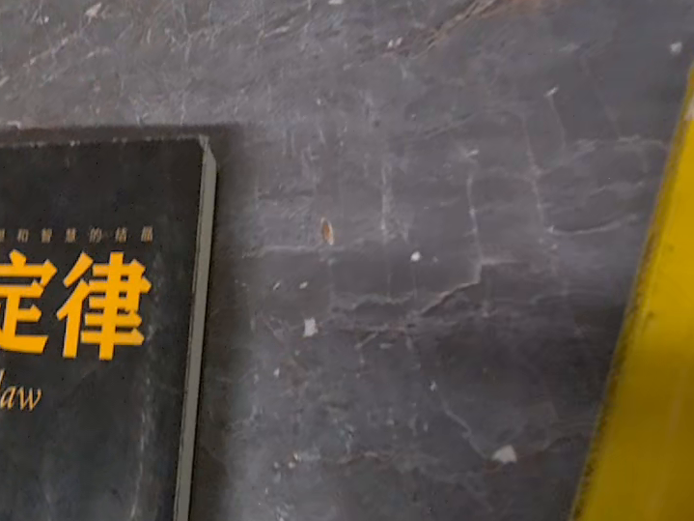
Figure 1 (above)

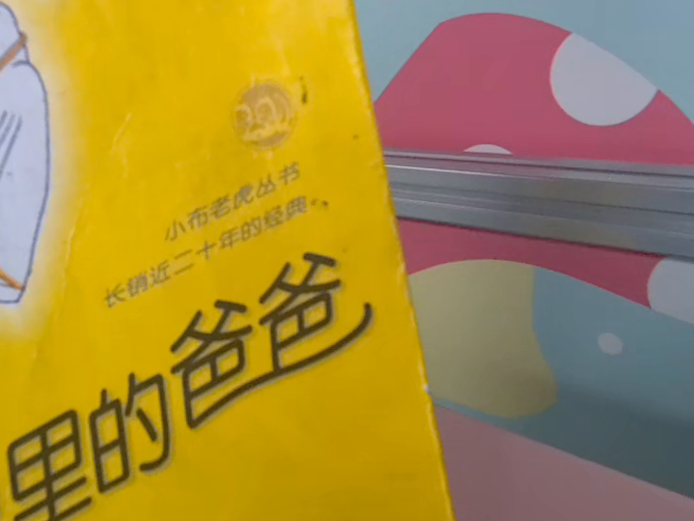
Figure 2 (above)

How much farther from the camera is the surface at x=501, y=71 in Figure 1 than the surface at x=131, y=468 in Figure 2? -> 8.3 cm.
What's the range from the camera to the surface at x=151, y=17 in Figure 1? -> 22.0 cm.
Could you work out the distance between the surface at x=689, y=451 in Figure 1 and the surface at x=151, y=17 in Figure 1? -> 19.1 cm.
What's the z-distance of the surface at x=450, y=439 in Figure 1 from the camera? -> 16.1 cm.
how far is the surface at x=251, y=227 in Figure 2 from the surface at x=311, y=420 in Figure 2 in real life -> 3.2 cm.
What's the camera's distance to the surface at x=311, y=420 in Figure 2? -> 10.8 cm.
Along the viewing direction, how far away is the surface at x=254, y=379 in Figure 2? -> 10.3 cm.
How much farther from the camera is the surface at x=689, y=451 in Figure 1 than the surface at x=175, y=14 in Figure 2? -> 4.9 cm.
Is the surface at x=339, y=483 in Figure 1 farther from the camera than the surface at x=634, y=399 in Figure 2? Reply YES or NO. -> NO.
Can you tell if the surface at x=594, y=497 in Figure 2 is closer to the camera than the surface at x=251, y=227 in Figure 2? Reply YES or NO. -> NO.
